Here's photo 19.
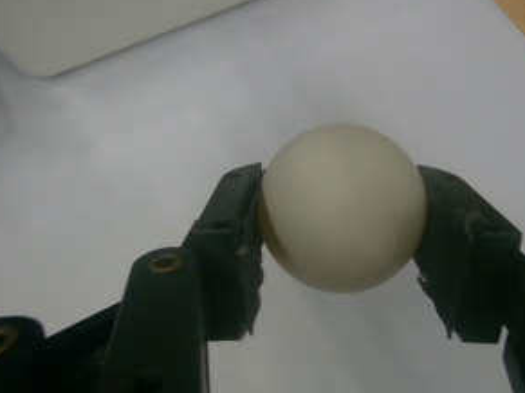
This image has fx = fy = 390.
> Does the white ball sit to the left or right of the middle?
right
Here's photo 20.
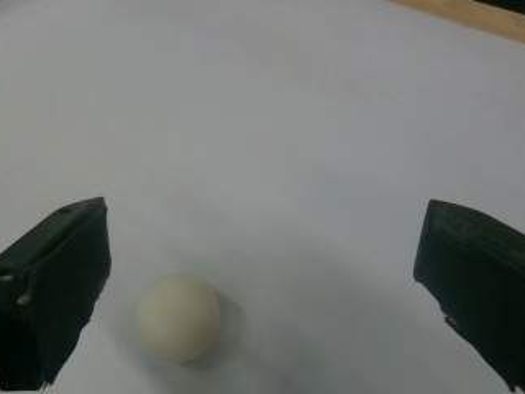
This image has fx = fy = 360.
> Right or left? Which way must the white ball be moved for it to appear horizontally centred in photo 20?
right
